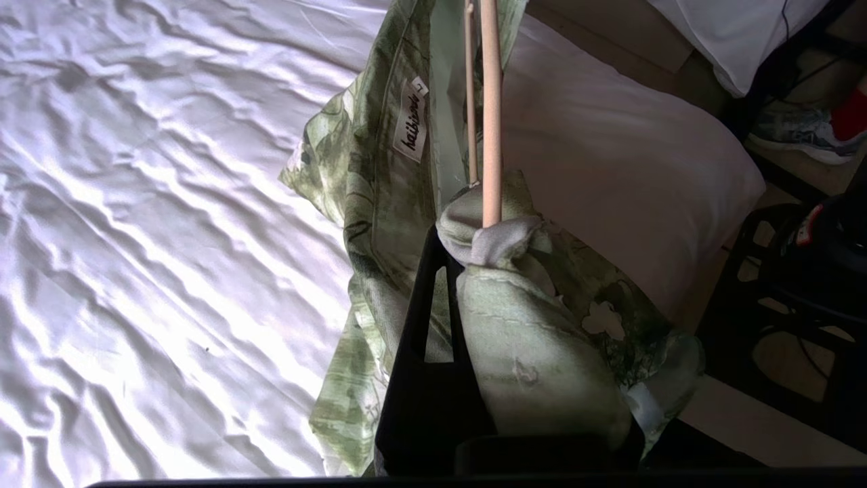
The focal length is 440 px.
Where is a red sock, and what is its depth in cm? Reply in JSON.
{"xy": [850, 114], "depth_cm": 112.8}
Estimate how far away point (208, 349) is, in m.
0.429
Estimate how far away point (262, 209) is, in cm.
48.5
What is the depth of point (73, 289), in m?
0.447
